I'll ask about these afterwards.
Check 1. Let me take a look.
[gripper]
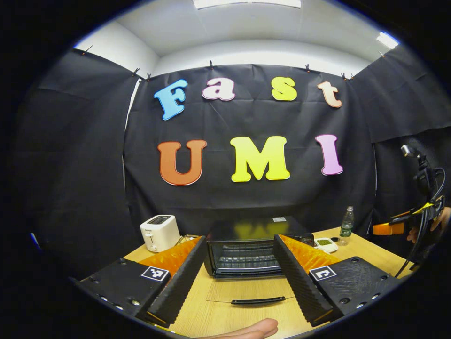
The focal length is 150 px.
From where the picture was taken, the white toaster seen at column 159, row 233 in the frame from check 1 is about 51.7 cm away.
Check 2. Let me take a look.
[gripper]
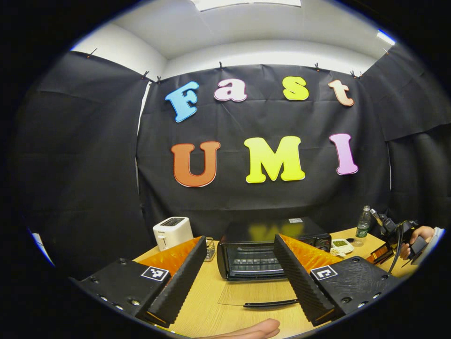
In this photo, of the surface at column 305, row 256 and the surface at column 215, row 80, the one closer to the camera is the surface at column 305, row 256.
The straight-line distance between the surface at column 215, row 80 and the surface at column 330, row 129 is 87.9 cm.
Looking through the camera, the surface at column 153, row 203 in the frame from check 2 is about 86.9 cm away.
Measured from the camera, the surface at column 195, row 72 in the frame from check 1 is 90.1 cm away.
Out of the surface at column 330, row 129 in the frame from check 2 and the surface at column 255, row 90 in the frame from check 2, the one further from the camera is the surface at column 255, row 90 in the frame from check 2.
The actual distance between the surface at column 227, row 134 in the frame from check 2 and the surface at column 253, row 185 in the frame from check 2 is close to 36.4 cm.
